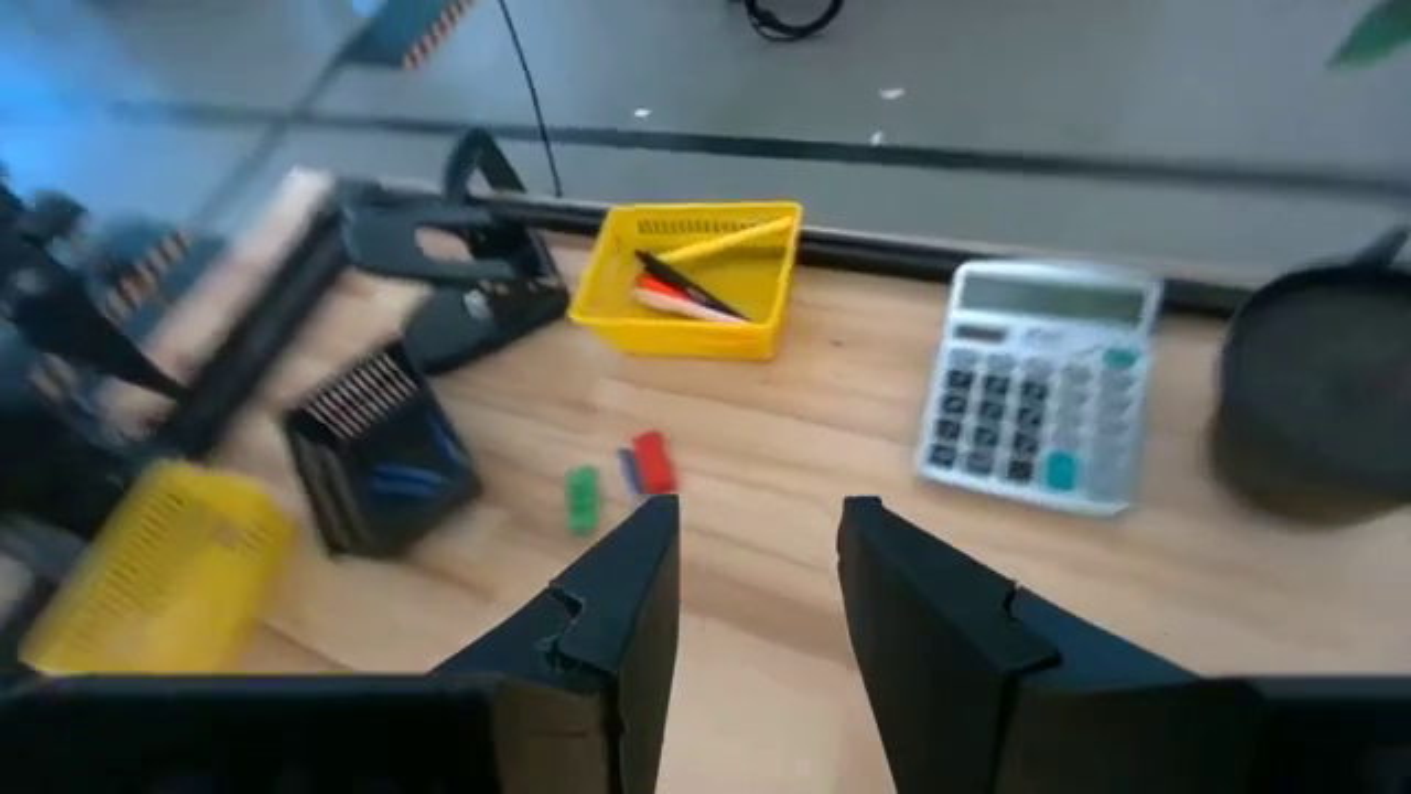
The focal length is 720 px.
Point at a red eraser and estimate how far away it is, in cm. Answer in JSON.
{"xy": [649, 444], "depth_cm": 50.3}
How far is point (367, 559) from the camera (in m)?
0.490
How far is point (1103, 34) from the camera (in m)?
1.761
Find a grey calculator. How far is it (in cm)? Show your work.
Pixel: (1037, 404)
Endpoints: (1019, 499), (1066, 263)
Apparent size = √((1066 - 1019)² + (499 - 263)²) = 241 px
Actual size ≈ 15.1 cm
Distance = focal length × actual size / apparent size = 720 × 15.1 / 241 = 45.1 cm
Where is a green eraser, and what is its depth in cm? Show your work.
Pixel: (580, 484)
Endpoints: (583, 466), (583, 534)
Apparent size = 534 - 466 = 68 px
Actual size ≈ 4.9 cm
Distance = focal length × actual size / apparent size = 720 × 4.9 / 68 = 51.9 cm
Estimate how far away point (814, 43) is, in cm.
205.1
